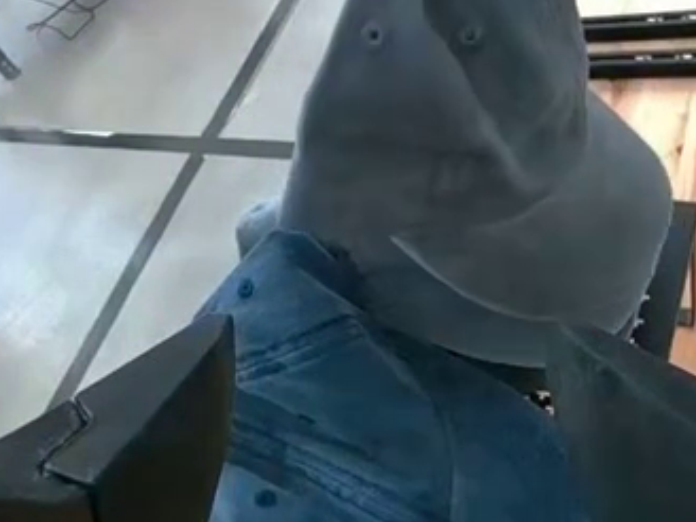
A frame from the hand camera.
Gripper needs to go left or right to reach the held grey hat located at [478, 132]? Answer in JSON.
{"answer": "right"}

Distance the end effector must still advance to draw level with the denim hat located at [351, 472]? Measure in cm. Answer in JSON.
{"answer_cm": 15.2}

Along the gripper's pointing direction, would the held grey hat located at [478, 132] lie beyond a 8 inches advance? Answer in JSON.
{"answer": false}

